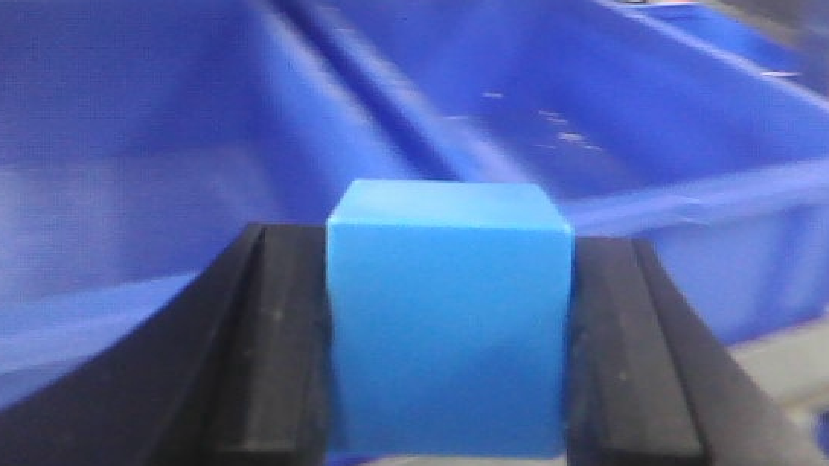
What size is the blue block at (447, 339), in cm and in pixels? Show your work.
Real size: about 3.9 cm
Opposite edges: (445, 454), (451, 183)
Size in the image = sqrt((451 - 445)^2 + (454 - 183)^2) = 271 px
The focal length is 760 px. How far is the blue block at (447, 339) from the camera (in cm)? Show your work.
Depth = focal length * real size / size in the image = 760 * 3.9 / 271 = 10.9 cm
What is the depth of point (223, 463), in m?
0.077
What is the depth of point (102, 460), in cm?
6.1
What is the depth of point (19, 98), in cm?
65.4
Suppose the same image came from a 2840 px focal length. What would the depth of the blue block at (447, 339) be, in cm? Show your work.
Depth = focal length * real size / size in the image = 2840 * 3.9 / 271 = 40.9 cm
